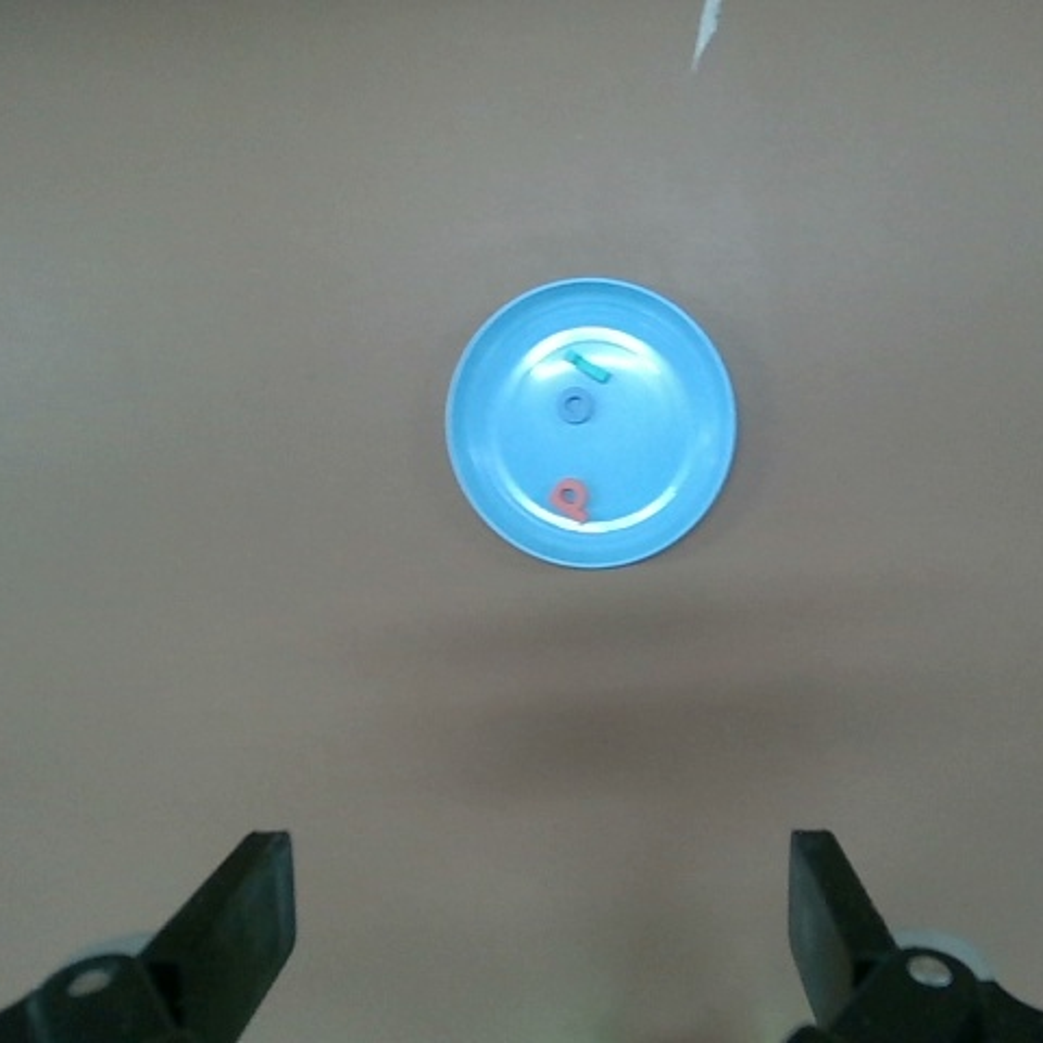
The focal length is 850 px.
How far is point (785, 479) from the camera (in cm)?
59.9
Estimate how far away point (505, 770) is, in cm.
64.4
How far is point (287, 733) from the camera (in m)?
0.650
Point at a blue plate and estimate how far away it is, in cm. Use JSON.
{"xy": [657, 368], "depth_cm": 58.3}
